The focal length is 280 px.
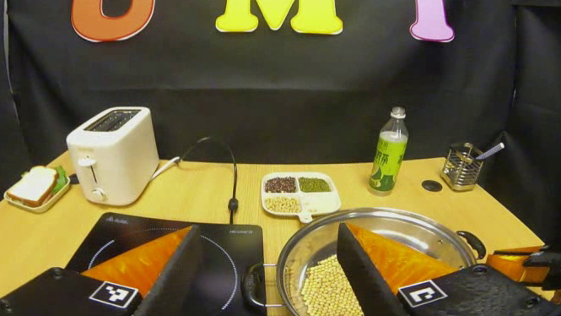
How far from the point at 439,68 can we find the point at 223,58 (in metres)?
0.637

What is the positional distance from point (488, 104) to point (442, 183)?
0.415 metres

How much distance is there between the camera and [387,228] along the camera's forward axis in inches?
14.94

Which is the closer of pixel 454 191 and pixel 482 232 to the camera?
pixel 482 232

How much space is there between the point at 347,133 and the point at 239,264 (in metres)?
0.563

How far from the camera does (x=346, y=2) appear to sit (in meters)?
0.610

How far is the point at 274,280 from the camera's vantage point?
332 millimetres

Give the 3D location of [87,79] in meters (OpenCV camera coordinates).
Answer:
(-0.557, -0.229, 0.597)

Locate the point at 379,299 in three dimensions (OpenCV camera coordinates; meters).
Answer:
(0.036, 0.061, 0.082)

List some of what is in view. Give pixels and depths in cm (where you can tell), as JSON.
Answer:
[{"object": "white toaster", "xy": [113, 154], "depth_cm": 40.2}, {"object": "cooktop", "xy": [235, 312], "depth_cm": 25.4}, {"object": "pot", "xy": [304, 246], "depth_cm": 33.7}, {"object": "sandwich plate", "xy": [33, 187]}]

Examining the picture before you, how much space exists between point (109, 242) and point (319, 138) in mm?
617

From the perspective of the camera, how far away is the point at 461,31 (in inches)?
24.01

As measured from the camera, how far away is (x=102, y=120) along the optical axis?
0.474m

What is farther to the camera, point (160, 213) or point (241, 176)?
point (241, 176)

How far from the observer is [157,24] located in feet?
1.912

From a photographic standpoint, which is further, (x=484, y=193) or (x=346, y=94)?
(x=346, y=94)

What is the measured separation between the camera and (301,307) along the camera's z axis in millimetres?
261

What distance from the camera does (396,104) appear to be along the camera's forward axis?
721 millimetres
